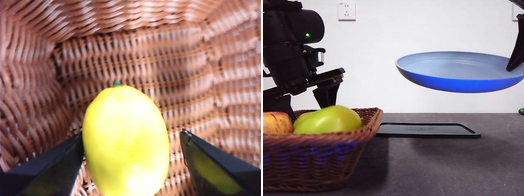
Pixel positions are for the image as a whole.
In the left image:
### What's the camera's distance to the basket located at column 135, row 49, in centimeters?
16.3

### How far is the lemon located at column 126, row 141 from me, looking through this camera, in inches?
4.2

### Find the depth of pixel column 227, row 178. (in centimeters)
8.0

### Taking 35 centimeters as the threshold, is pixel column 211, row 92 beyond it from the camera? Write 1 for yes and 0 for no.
0

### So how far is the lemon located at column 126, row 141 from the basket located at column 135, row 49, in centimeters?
8.9

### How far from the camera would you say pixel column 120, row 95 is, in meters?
0.116

